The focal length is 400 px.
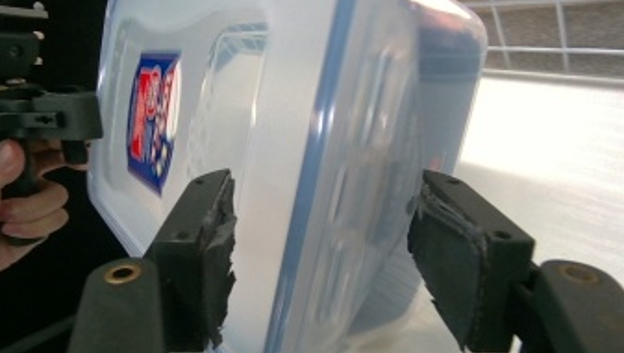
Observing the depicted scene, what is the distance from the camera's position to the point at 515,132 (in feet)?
1.297

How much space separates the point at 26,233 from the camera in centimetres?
25.8

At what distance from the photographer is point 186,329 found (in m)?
0.074

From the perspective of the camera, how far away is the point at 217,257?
3.06 inches

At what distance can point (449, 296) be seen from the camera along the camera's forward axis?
0.290ft

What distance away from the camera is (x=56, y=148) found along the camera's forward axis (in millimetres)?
266

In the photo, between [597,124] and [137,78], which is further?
[597,124]

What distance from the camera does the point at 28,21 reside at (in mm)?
265

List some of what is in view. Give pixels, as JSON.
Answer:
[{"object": "container", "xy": [295, 143]}]

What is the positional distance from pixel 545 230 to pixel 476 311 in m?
0.306

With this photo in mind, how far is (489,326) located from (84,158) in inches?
10.76

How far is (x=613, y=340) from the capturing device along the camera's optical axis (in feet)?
0.179

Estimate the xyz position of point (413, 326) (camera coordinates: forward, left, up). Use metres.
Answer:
(0.332, -0.082, -0.122)

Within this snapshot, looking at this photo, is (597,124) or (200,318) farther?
(597,124)

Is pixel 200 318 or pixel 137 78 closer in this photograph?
pixel 200 318

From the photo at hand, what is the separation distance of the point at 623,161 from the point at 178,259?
0.385 m

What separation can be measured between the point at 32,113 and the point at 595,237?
15.43 inches

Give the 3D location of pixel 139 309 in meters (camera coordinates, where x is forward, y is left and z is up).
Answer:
(0.057, 0.025, -0.019)
